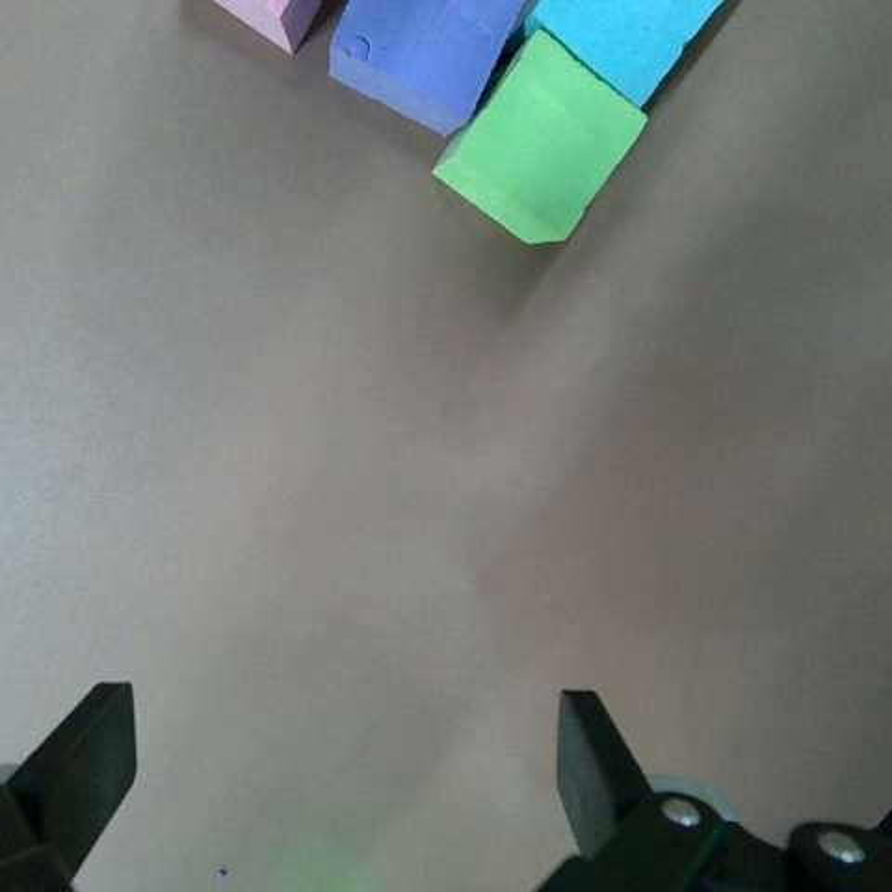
- To tap the green block seen at (554, 131) on the edge farthest from the gripper, which edge should the gripper aim for, right or left as seen by the camera?
- right
- Starting your eye at the cube seen at (420, 56) in the image and moving it to the green block seen at (554, 131), does your gaze move left or right?
- right
